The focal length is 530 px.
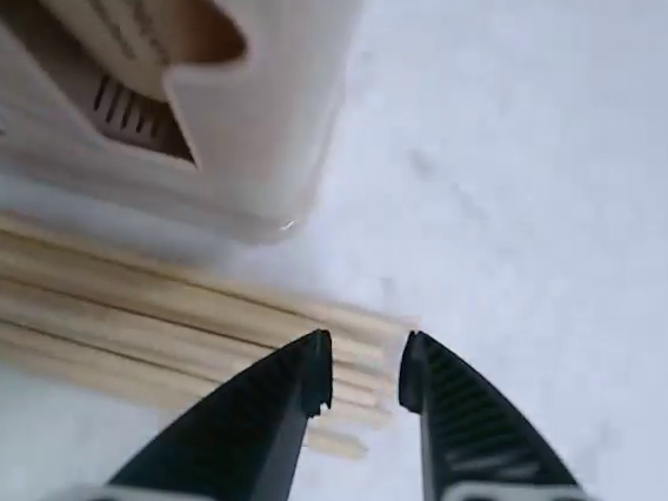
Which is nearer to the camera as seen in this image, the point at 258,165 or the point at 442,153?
the point at 258,165

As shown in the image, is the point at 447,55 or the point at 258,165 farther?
the point at 447,55

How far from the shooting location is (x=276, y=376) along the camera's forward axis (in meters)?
0.12

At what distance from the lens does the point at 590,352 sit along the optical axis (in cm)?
18.5

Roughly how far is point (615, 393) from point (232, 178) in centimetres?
15.1

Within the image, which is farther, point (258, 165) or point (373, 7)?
point (373, 7)

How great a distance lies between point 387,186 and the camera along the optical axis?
18.6cm

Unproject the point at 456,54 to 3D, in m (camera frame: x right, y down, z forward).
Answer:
(0.046, -0.073, 0.197)

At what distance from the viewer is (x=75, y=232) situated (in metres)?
0.17

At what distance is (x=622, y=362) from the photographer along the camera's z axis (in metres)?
0.19

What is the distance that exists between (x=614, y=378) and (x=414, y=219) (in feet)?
0.30

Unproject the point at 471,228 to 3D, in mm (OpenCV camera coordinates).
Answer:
(49, -8, 187)

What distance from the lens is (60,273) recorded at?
0.17m

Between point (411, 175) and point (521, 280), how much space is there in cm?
5.4

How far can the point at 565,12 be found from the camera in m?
0.20

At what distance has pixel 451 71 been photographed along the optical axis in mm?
196

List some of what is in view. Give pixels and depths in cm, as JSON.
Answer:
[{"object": "wooden chopsticks", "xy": [147, 318], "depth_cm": 17.1}]

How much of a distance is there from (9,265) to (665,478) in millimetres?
231
